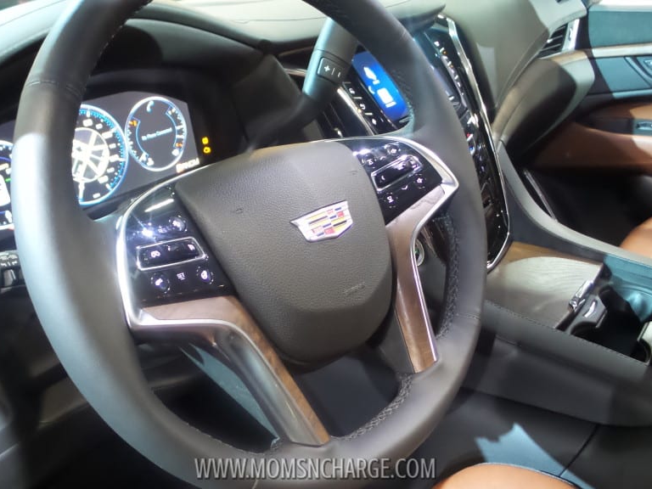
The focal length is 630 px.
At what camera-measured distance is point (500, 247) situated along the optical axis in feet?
5.31

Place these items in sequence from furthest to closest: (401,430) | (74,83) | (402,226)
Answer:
1. (402,226)
2. (401,430)
3. (74,83)

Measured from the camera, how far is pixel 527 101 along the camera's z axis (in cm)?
194

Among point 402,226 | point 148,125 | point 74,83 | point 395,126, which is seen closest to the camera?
point 74,83

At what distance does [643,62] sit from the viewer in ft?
7.12

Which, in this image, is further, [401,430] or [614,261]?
[614,261]

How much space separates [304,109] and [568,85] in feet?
4.07

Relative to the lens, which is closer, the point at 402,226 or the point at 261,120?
the point at 402,226

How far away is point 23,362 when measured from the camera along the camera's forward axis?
935 mm

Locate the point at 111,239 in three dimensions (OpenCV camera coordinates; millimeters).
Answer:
(-228, -5, 658)

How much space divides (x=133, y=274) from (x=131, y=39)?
0.45 metres

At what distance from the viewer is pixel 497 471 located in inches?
39.3

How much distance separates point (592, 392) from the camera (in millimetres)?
1252

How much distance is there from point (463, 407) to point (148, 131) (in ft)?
2.68

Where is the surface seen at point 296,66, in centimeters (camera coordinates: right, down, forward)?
(-6, -36, 127)

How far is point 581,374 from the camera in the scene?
1265mm

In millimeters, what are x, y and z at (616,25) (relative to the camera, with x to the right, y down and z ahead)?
(973, -733, 2174)

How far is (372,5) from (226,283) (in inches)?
16.3

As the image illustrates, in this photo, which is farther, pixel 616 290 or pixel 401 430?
pixel 616 290

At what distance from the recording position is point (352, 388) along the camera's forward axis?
3.88 ft

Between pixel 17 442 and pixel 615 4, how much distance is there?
2.21m

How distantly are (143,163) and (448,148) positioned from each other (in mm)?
521

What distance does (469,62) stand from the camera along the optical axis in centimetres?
168
